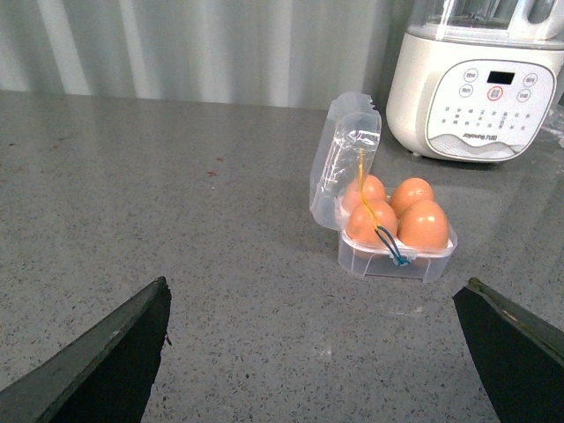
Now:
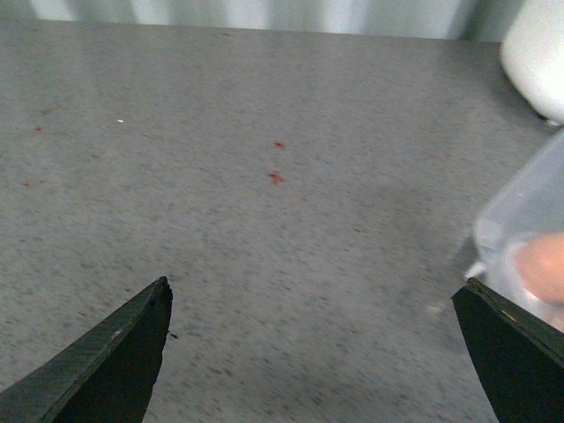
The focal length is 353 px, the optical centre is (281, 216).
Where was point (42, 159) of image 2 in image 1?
[55, 160]
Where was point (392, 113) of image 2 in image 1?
[304, 147]
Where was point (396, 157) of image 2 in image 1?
[298, 167]
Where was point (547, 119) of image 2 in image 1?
[412, 152]
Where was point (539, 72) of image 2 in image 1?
[397, 120]
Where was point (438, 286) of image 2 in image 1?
[303, 224]
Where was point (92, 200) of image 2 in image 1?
[86, 180]
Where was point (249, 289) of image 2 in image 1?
[179, 220]
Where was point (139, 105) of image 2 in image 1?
[128, 138]
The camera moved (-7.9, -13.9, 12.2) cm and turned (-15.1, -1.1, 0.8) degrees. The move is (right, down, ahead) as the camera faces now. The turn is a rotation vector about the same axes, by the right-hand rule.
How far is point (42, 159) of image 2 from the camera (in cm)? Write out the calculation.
Same point in image 1: (55, 160)
Lens distortion: small
With the camera's turn undone = (55, 160) rotated by (15.1, 1.1, -0.8) degrees = (45, 63)
Disparity in y = 63 - 159 = -96 px
Pixels from centre = 63 - 216 = -153 px
Depth = (focal length * move down - pixels from centre * move ahead) / disparity = (353 * (-13.9) - (-153) * 12.2) / (-96) = (-4906.7 - (-1866.6)) / (-96) = -3040.1 / (-96) = 31.7 cm
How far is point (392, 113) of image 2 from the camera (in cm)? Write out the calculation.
Same point in image 1: (304, 147)
Lens distortion: small
With the camera's turn undone = (304, 147) rotated by (15.1, 1.1, -0.8) degrees = (312, 42)
Disparity in x = 312 - 392 = -80 px
Pixels from centre = 312 - 281 = 31 px
Depth = (focal length * move right - pixels from centre * move ahead) / disparity = (353 * (-7.9) - 31 * 12.2) / (-80) = (-2788.7 - 378.2) / (-80) = -3166.9 / (-80) = 39.6 cm
